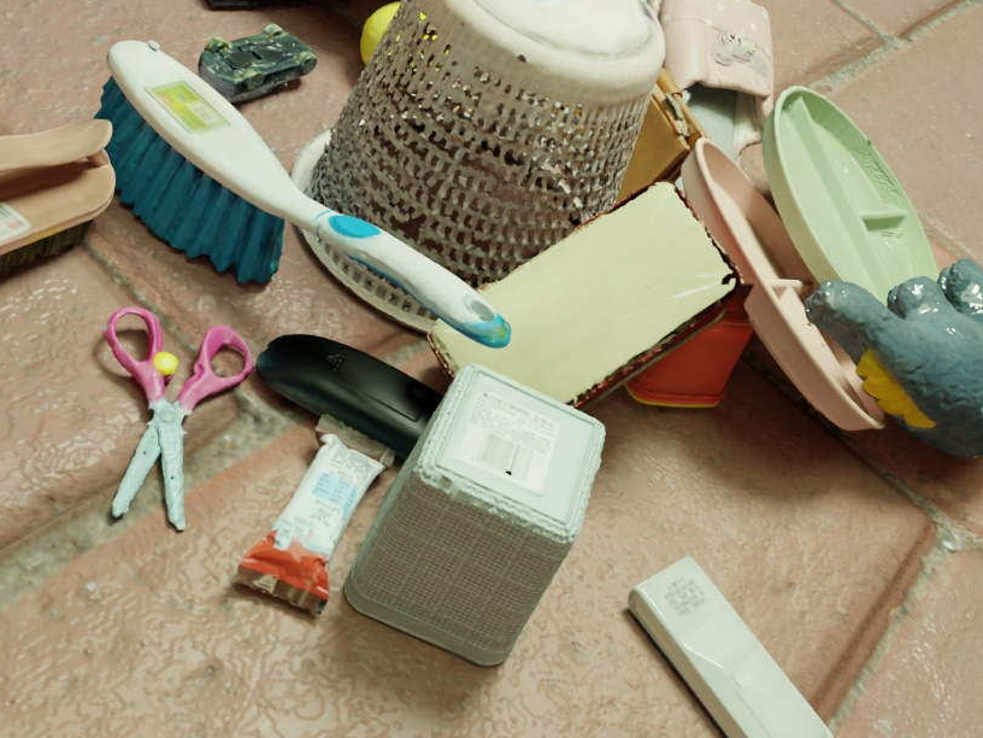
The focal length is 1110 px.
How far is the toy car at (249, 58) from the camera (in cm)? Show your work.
Edges: (202, 78), (308, 46)
True span across the view ≈ 7.7 cm
Span in pixels = √((308 − 202)² + (78 − 46)²) = 111 px
Distance from the camera = focal length × true span ÷ span in pixels = 1110 × 7.7 ÷ 111 = 77.0 cm
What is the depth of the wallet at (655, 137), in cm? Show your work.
Edges: (664, 69), (617, 205)
True span across the view ≈ 10.9 cm
Span in pixels = √((664 − 617)² + (205 − 69)²) = 144 px
Distance from the camera = focal length × true span ÷ span in pixels = 1110 × 10.9 ÷ 144 = 84.0 cm
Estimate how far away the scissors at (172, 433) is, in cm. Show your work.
Edges: (123, 307), (123, 515)
True span across the view ≈ 10.7 cm
Span in pixels = 515 − 307 = 208 px
Distance from the camera = focal length × true span ÷ span in pixels = 1110 × 10.7 ÷ 208 = 57.1 cm
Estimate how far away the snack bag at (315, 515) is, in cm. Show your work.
Edges: (359, 432), (276, 598)
True span across the view ≈ 9.3 cm
Span in pixels = √((359 − 276)² + (598 − 432)²) = 186 px
Distance from the camera = focal length × true span ÷ span in pixels = 1110 × 9.3 ÷ 186 = 55.5 cm
